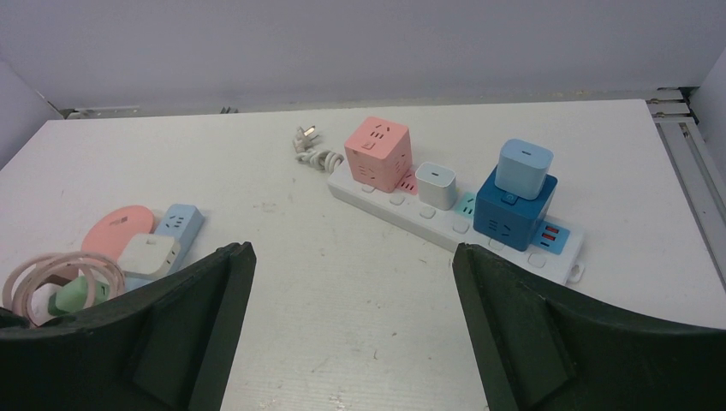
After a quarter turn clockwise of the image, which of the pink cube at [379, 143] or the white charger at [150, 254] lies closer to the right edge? The pink cube.
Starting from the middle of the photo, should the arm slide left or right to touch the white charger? Left.
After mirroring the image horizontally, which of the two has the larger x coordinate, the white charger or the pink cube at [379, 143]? The white charger.
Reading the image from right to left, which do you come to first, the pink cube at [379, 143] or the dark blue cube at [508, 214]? The dark blue cube.
